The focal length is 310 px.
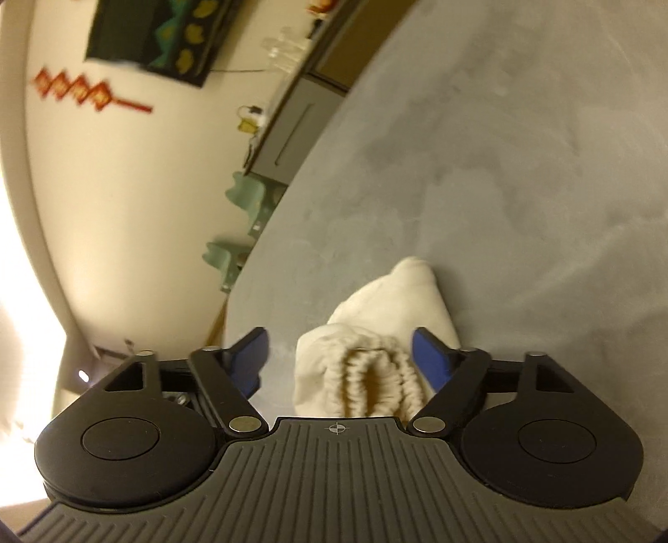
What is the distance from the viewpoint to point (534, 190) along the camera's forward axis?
0.132 meters

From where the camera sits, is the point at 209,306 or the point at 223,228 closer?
the point at 223,228

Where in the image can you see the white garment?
(375, 334)

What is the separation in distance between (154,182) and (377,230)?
213.1cm

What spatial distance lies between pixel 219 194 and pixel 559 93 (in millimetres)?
2128

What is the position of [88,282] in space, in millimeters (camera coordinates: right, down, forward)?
(-2787, 107, 2587)

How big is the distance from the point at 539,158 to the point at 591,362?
10.5cm

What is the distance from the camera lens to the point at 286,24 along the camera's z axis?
3.730ft

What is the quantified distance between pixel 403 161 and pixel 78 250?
126.78 inches

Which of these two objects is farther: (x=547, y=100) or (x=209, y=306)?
(x=209, y=306)

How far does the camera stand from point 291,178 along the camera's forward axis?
1.554 m

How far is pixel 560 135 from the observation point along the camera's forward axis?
4.70 inches

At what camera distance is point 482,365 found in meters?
0.079

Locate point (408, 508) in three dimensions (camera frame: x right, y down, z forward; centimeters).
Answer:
(1.1, 3.8, 3.9)

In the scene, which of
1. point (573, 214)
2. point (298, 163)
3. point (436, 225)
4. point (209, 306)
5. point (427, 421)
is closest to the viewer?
point (427, 421)

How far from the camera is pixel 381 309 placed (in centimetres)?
15.9

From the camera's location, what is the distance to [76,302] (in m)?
2.879

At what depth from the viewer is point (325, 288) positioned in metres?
0.312
